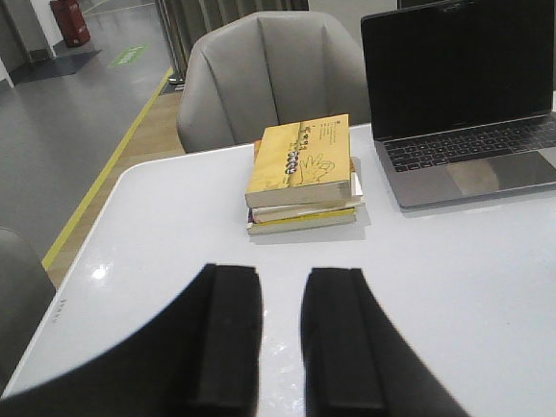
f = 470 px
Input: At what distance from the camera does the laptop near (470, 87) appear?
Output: Around 77.5 cm
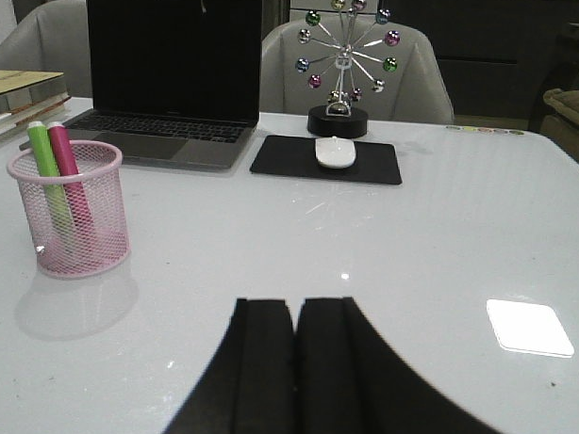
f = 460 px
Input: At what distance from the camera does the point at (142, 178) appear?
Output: Around 60.1 cm
